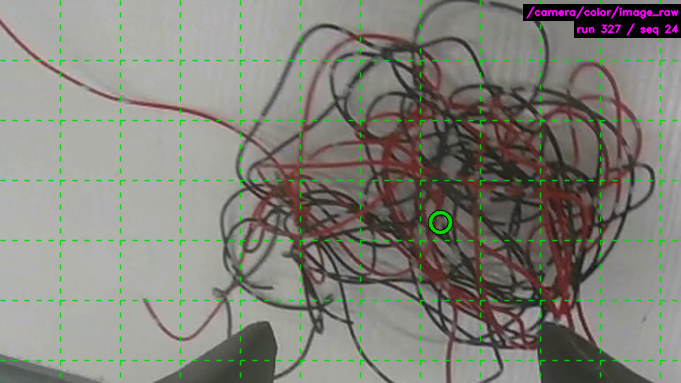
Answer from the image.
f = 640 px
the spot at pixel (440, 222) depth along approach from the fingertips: 88 mm.
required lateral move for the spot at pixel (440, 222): Right.
